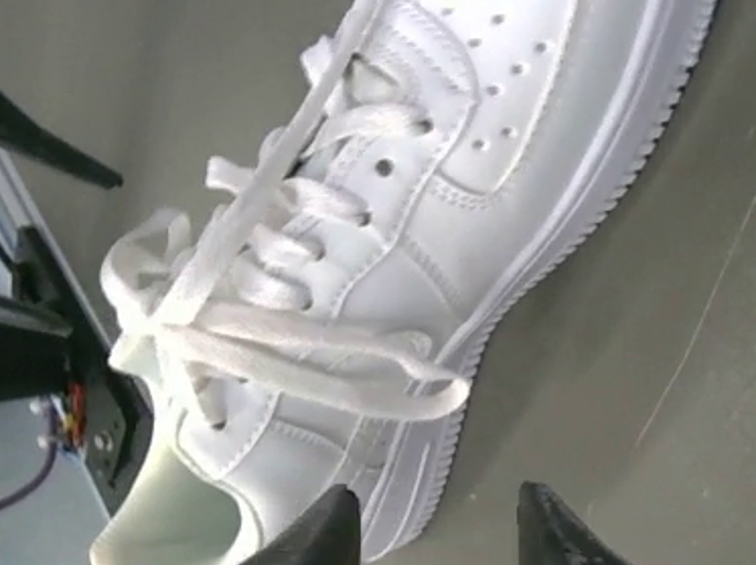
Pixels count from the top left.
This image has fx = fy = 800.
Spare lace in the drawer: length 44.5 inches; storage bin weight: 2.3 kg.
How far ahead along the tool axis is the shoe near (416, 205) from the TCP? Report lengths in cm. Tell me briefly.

Around 7.8cm to go.

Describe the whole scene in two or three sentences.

A white lace-up sneaker with perforations near the toe lies on a plain grey-brown surface, its laces looped loosely over the top. Two dark gripper fingers reach in from the bottom edge. At the left there is dark equipment with a few colored wires.

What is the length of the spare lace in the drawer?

The spare lace in the drawer is 44.5 inches long.

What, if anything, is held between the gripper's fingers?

Nothing; the fingers are apart

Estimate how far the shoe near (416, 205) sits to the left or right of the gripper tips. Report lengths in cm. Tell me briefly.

0.6cm left, approximately.

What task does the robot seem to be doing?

Handling or tying shoelaces

